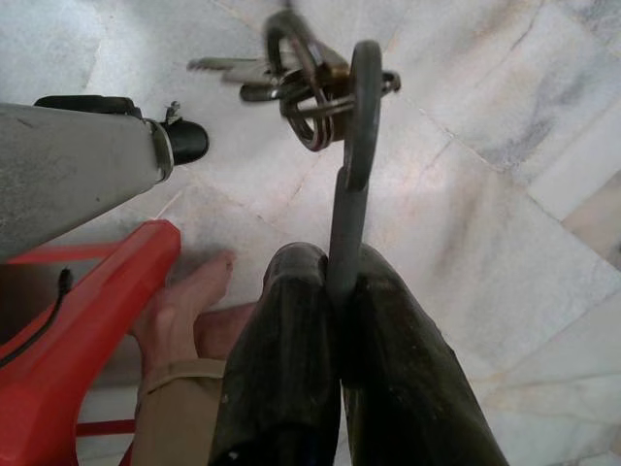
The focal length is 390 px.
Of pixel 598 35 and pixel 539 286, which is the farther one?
pixel 539 286

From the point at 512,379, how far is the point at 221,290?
0.734 m

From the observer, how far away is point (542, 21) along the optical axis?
0.673 meters

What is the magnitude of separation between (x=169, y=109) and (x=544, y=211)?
2.470 ft

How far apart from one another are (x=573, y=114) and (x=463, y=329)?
1.612 ft

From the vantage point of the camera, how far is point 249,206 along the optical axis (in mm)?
716

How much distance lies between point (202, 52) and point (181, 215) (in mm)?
281

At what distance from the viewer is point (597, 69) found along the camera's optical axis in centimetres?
71.7

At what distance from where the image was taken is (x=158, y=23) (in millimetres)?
604

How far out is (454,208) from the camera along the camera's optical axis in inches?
30.06

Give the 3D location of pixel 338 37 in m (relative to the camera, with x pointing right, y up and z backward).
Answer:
(0.040, 0.310, -0.626)

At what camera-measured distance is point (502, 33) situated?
66.6 cm

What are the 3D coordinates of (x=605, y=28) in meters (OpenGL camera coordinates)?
(0.526, 0.359, -0.696)

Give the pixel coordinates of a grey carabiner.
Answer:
(351, 165)

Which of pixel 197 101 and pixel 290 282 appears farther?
pixel 197 101

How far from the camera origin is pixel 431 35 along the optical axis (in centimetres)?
64.6

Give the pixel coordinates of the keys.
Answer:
(282, 82)

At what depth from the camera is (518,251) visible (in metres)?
0.813

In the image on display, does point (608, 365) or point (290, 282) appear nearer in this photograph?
point (290, 282)
